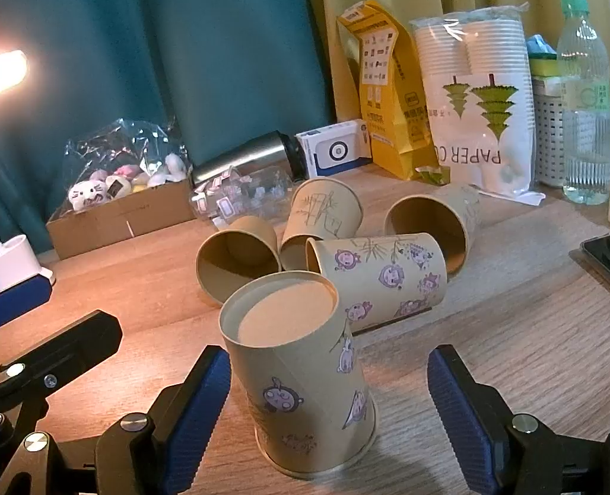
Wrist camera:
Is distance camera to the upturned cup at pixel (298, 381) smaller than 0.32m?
Yes
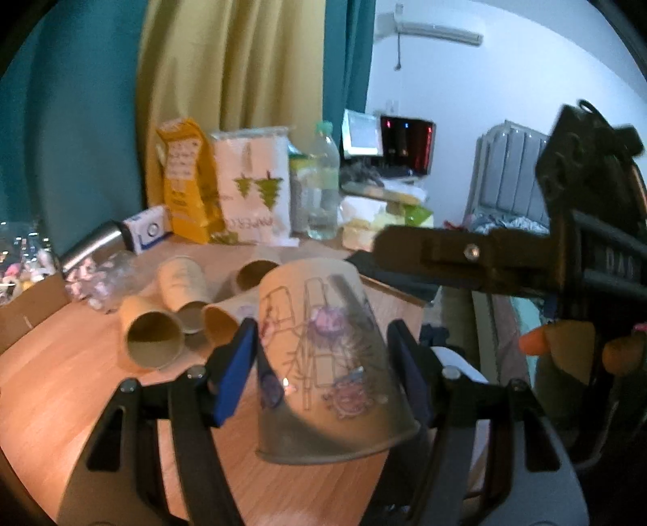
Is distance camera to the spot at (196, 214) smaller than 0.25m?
No
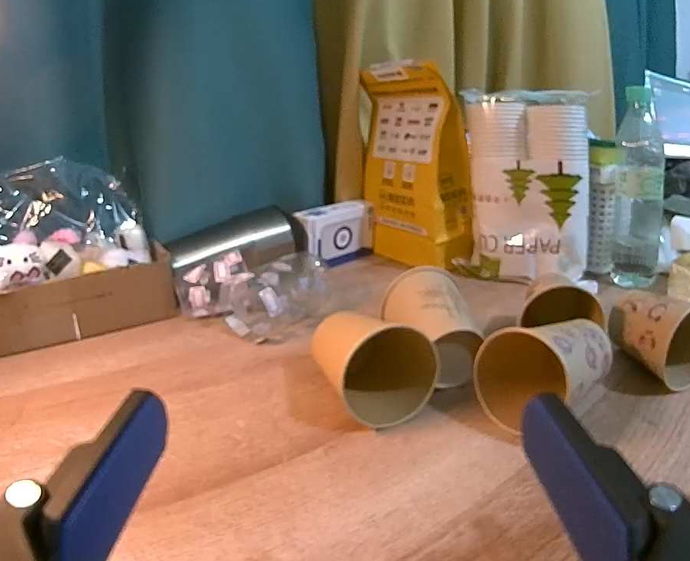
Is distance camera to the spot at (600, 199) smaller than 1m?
Yes
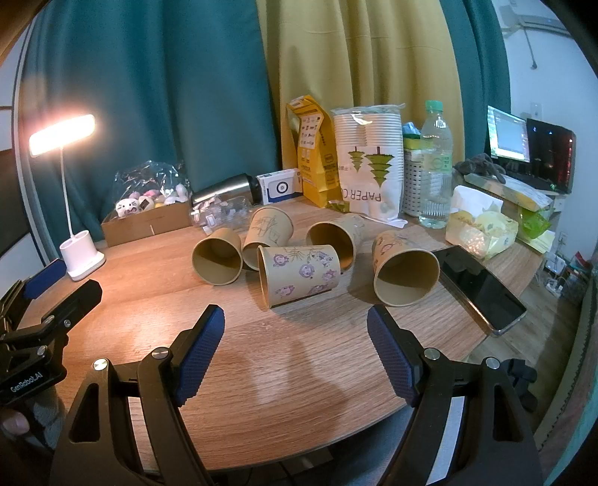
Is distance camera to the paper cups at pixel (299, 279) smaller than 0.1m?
No
